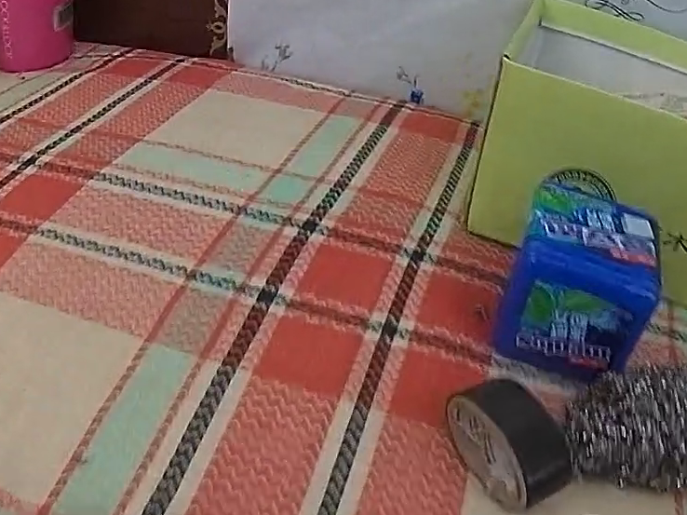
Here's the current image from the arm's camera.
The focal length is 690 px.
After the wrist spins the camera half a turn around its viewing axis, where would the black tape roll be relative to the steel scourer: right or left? right
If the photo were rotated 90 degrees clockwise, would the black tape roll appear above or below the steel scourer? above
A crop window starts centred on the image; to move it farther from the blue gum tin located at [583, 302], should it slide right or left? left
